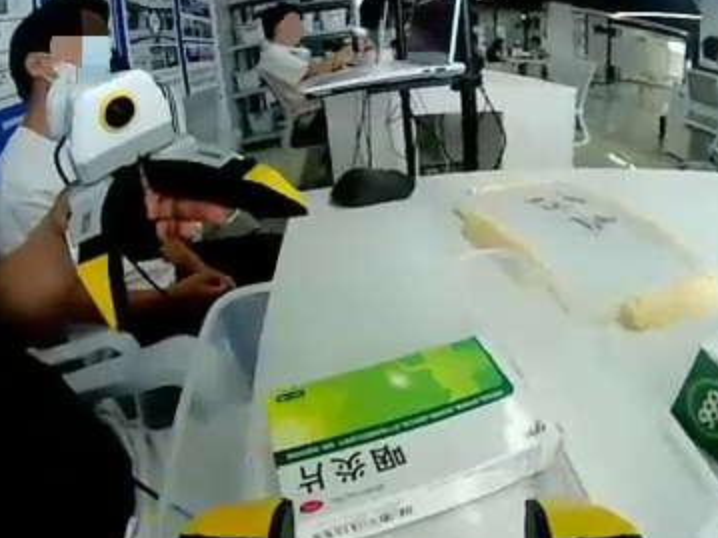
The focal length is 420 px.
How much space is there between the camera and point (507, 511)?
0.153m

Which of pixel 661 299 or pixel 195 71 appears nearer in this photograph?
pixel 661 299

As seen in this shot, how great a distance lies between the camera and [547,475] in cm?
16.4

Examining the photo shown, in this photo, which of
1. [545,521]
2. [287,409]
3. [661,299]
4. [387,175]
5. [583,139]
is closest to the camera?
[545,521]

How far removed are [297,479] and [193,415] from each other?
4.9 centimetres

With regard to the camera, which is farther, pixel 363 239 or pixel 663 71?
pixel 663 71

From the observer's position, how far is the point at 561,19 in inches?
151.99

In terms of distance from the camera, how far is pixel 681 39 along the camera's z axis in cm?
318.3

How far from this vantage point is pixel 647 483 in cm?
14.5

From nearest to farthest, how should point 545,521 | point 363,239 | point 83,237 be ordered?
point 545,521 → point 83,237 → point 363,239

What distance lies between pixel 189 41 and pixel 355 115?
6.690 feet

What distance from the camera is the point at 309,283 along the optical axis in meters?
0.344

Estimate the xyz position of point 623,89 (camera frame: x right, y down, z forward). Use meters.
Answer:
(2.894, -2.159, 3.828)

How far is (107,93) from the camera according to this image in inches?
9.09

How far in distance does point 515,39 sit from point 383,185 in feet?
15.979

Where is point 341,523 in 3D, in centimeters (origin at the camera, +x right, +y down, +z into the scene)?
(-0.9, 9.6, 14.0)

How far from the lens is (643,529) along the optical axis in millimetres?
126

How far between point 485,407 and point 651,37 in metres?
5.254

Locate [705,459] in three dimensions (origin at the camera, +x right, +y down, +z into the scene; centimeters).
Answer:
(17.3, 9.2, 14.4)

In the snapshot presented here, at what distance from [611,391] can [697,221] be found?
0.335 metres

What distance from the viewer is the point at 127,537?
0.209m

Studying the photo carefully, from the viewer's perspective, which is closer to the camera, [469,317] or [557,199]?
[469,317]

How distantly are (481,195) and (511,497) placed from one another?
332 millimetres
